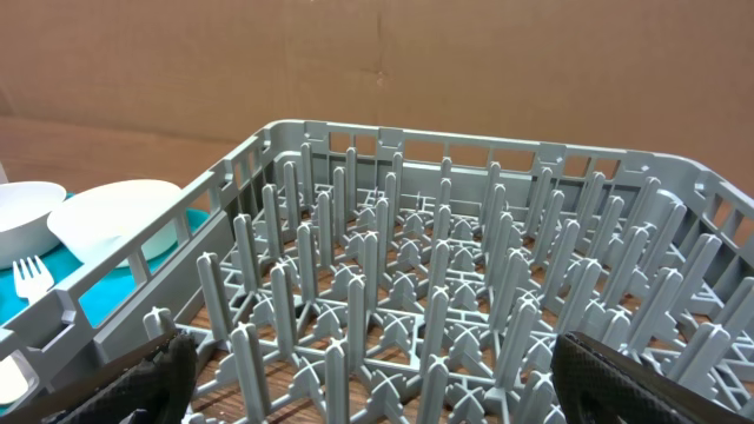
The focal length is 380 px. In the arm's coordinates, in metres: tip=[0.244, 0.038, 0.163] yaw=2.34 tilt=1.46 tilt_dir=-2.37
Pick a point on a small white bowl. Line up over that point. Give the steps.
Small white bowl: at (111, 211)
Where the gripper would land: below the picture
Error right in the picture ≈ -0.277 m
Error up in the picture ≈ 0.281 m
Picture right, in the arm's axes = (cos(yaw), sin(yaw)) = (cos(2.34), sin(2.34)) = (-0.696, 0.718)
Picture up, in the arm's axes = (-sin(yaw), cos(yaw)) = (-0.718, -0.696)
Move = error right × picture right + error up × picture up = -0.277 × (-0.696, 0.718) + 0.281 × (-0.718, -0.696) = (-0.009, -0.394) m
New position = tip + move = (0.244, 0.038) + (-0.009, -0.394) = (0.235, -0.356) m
Distance to move = √((-0.009)² + (-0.394)²) = 0.394 m
Lined up to begin with (within 0.02 m)? 0.394 ≥ 0.02, so no
